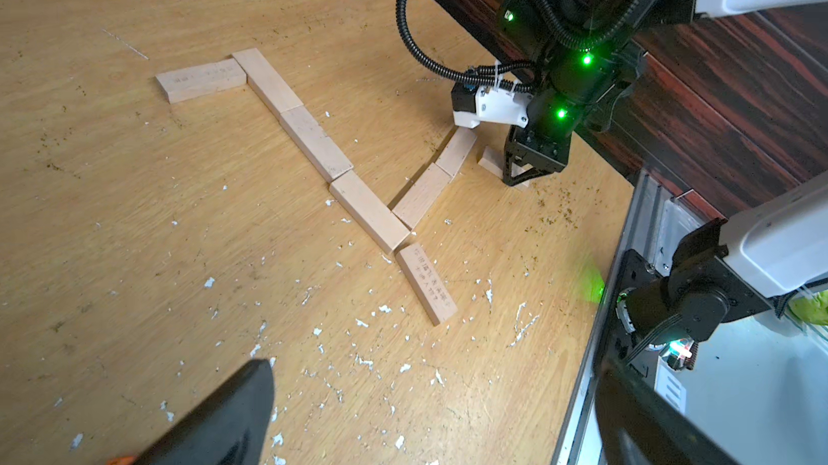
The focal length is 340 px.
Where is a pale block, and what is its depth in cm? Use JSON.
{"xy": [373, 215], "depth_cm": 34.6}
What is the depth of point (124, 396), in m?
0.22
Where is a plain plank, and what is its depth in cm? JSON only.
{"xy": [191, 82], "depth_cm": 33.6}
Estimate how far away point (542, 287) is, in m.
0.40
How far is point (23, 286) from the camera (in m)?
0.22
